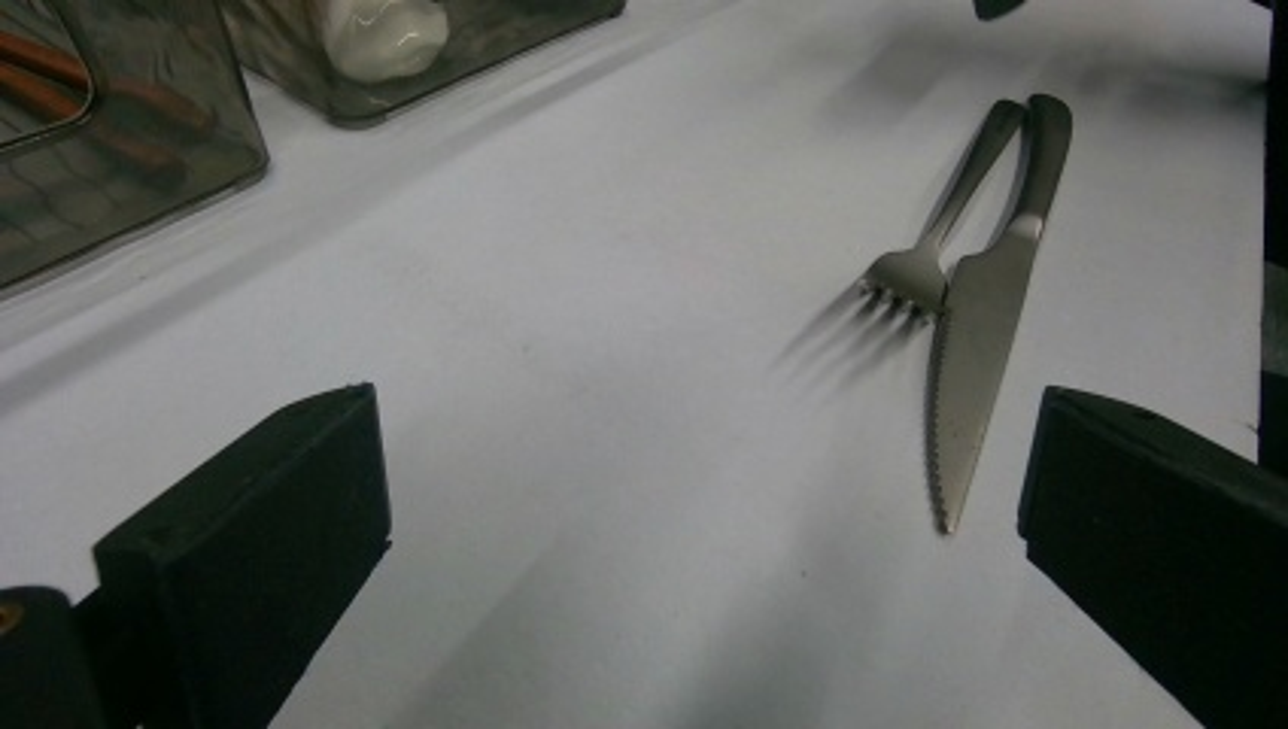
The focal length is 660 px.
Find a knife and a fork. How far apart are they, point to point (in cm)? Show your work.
Knife: pixel (991, 280), depth ≈ 19.7 cm
Fork: pixel (906, 280), depth ≈ 19.3 cm
Difference in the image plane ≈ 2.7 cm
Depth difference = 19.7 - 19.3 = 0.4 cm
Total distance = √(difference in the image plane² + depth difference²) = √(2.7² + 0.4²) = 2.7 cm
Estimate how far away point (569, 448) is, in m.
0.15
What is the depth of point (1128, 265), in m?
0.22
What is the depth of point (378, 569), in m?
0.12
